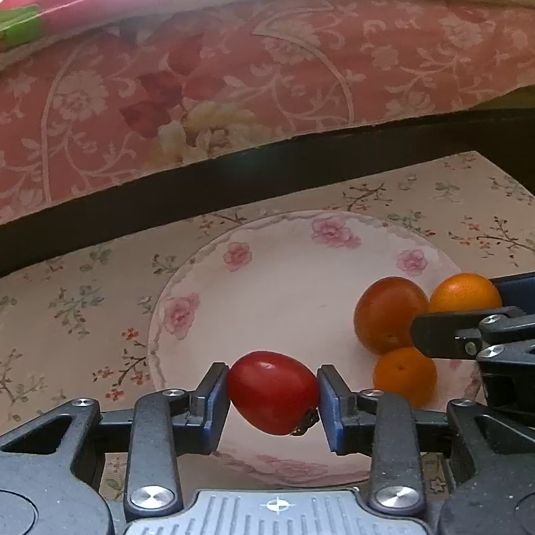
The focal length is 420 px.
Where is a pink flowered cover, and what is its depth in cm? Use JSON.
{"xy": [223, 97], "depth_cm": 28.7}
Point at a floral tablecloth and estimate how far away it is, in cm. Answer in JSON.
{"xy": [0, 348], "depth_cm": 25.2}
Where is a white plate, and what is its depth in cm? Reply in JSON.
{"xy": [278, 275], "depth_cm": 26.9}
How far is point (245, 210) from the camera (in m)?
0.34
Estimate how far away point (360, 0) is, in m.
0.29
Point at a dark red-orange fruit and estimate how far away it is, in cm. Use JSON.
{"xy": [389, 315], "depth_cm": 20.3}
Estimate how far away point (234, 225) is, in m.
0.33
